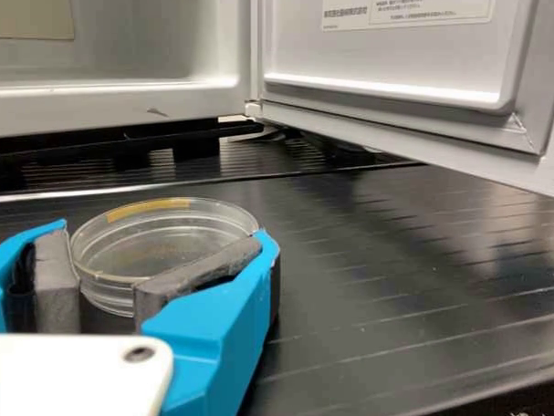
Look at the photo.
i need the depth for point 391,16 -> 0.278 metres
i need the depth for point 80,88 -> 0.365 metres
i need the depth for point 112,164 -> 0.403 metres
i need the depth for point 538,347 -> 0.166 metres
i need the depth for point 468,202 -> 0.319 metres
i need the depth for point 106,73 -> 0.648 metres
